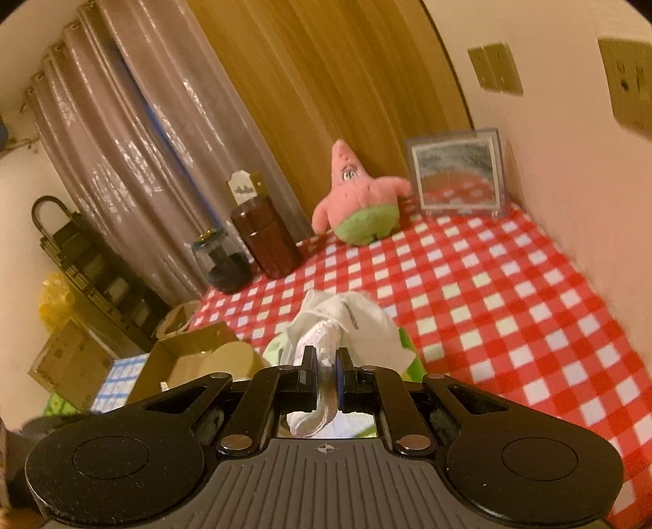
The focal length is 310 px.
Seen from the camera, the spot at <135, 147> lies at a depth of 152.4 cm.
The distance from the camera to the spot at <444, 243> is 57.2 cm.
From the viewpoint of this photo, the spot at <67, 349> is 122.0 cm away.
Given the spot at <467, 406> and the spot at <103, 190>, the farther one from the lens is the spot at <103, 190>.
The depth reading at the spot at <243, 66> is 59.7 cm.
